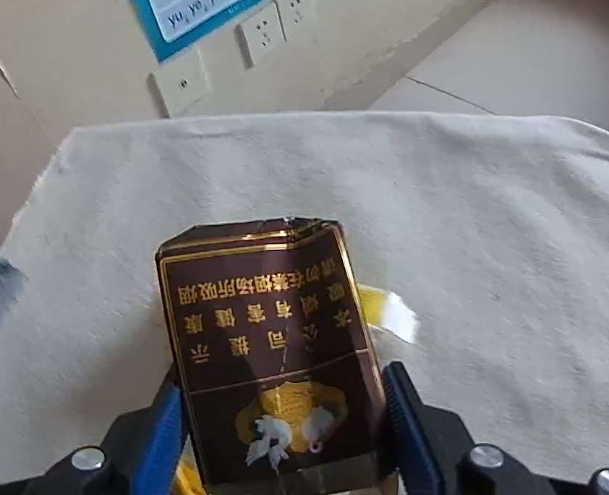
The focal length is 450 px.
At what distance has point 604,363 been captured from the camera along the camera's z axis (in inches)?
8.64

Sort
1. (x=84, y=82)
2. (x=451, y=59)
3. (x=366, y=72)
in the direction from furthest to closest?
(x=451, y=59) > (x=366, y=72) > (x=84, y=82)

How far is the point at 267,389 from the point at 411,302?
175 millimetres

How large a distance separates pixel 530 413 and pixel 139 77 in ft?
1.985

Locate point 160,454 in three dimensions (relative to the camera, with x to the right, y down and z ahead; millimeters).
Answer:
(-29, 43, 81)

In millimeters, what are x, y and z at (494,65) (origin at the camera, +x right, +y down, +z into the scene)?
(550, -526, 1125)

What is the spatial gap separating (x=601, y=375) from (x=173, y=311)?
245 mm

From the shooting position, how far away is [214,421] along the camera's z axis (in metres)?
0.101

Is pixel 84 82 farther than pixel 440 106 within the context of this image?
No

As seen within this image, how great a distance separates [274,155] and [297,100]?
563 mm

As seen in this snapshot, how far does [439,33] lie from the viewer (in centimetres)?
116.2

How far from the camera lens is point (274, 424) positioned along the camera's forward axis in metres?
0.101

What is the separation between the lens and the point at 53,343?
27.7 cm

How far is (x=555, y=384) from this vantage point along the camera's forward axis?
21.9cm

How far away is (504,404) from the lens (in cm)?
21.9

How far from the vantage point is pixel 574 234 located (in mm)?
272

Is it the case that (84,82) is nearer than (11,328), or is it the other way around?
(11,328)

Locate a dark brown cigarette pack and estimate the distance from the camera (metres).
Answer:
(270, 357), 0.107 metres
